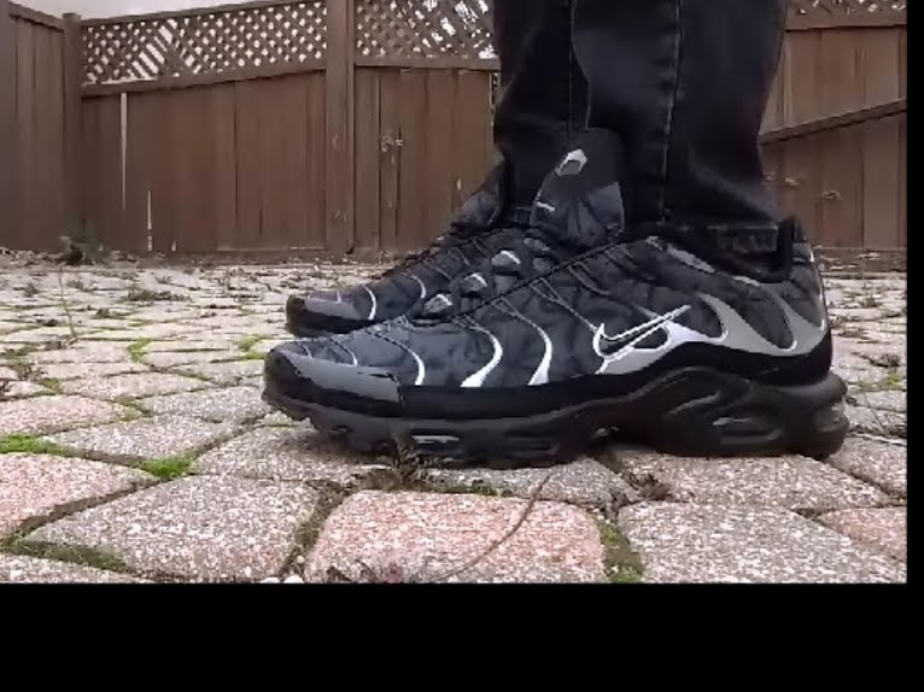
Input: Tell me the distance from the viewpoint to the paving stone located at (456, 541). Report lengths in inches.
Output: 21.8
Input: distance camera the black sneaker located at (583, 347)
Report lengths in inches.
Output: 26.6
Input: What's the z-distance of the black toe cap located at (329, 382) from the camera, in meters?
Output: 0.672
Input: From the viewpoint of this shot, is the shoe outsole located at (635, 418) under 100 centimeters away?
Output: Yes.
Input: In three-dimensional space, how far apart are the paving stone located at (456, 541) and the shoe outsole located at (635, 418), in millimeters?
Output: 176
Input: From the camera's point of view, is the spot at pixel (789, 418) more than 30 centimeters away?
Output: Yes.
